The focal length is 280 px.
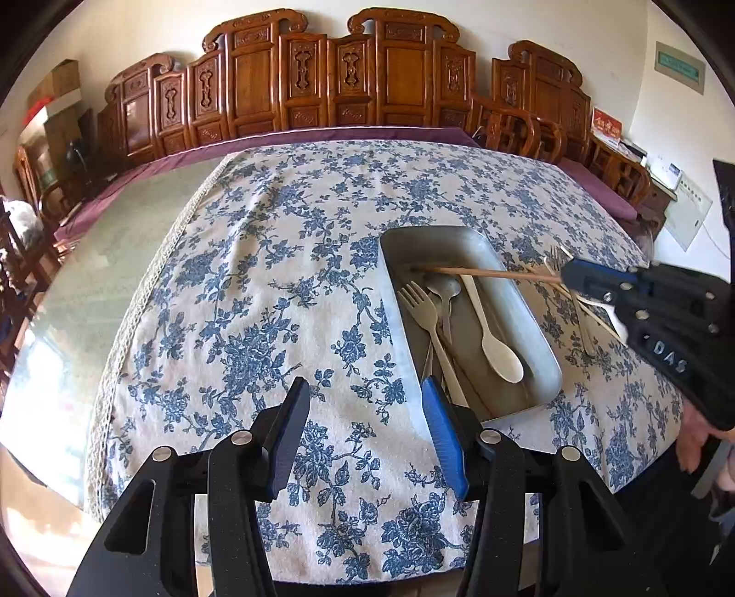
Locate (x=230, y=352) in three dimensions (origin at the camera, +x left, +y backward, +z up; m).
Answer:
(0.133, -0.251, -0.039)

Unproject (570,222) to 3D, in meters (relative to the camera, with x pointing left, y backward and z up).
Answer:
(-0.411, -0.441, 0.183)

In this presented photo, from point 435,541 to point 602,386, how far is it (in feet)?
0.801

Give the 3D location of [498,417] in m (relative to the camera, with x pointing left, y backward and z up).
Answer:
(-0.116, -0.217, -0.092)

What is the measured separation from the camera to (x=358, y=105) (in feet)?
3.415

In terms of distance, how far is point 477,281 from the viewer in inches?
12.26

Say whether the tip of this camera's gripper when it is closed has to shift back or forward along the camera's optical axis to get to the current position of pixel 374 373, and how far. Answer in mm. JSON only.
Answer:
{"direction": "forward", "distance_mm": 113}

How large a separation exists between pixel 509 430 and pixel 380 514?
0.130 meters

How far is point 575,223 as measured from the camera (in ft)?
1.443

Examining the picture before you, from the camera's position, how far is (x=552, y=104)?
97.1 cm

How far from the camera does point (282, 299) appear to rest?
0.291 metres

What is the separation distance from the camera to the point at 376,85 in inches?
38.52

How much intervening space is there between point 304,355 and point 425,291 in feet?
0.457

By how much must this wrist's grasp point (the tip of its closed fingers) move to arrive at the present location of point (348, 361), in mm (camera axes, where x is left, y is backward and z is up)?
(16, -120, -9)

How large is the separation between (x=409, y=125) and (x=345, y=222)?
107.3 cm

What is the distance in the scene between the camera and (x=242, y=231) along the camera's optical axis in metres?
0.358

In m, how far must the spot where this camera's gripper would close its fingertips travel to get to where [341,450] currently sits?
0.102

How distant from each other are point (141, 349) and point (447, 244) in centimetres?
37.4

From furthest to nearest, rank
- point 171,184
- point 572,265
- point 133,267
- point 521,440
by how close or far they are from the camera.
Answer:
1. point 171,184
2. point 133,267
3. point 521,440
4. point 572,265

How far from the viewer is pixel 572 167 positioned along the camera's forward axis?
99.0cm

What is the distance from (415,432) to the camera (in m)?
0.211

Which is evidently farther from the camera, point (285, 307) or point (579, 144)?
point (579, 144)

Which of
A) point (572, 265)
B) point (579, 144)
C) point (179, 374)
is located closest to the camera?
point (572, 265)

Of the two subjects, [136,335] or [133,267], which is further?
[133,267]

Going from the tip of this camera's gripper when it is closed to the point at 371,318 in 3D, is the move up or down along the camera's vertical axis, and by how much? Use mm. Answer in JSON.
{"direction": "up", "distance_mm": 28}

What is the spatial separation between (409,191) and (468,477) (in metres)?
0.464

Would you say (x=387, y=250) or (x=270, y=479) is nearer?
(x=270, y=479)
